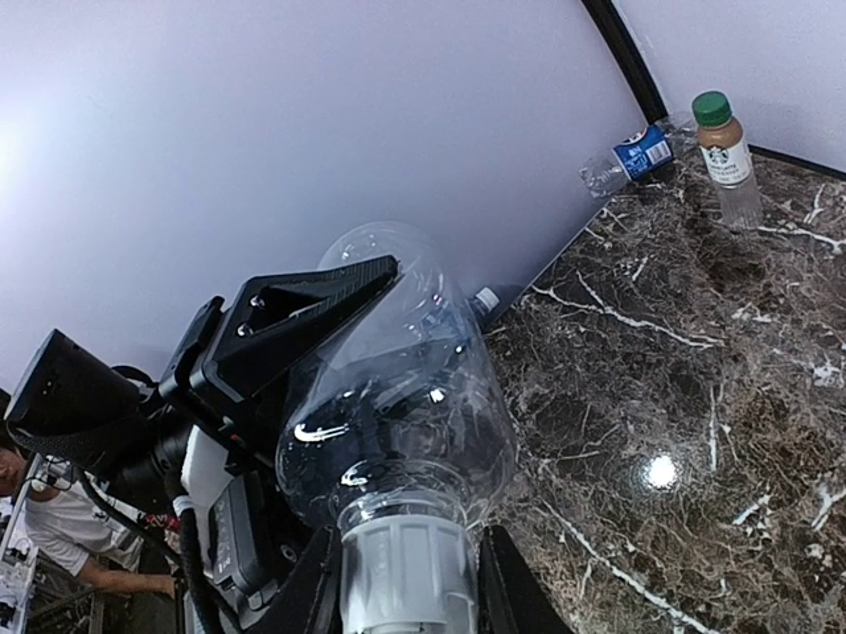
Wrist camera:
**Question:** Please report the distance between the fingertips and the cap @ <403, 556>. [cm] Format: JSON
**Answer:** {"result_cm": 1.7}

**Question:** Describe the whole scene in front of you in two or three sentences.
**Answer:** A clear plastic container with a ridged pale cap fills the middle of the view, with black gripper parts around it. Beyond it are a dark stone-look surface with a few bottles near its edge, and a plain pale wall or panel. At the lower left, a person in a white T-shirt is partly visible beside another black robotic gripper.

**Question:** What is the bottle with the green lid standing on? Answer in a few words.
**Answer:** The dark marbled surface.

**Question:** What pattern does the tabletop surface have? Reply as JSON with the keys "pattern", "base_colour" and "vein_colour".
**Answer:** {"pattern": "marbled", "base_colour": "dark brown", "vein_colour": "white"}

